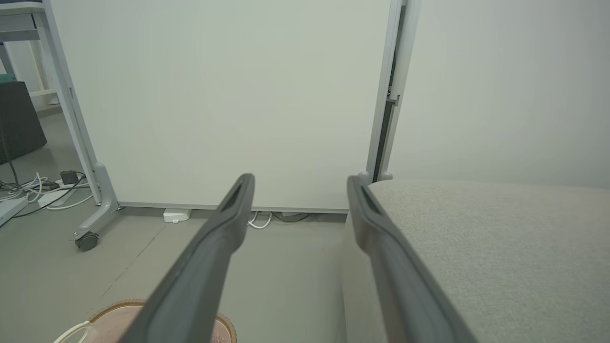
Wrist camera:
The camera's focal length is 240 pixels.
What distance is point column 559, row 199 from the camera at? 42.6 cm
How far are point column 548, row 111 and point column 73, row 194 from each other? 193.2 cm
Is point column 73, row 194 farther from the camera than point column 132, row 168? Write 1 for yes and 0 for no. 1
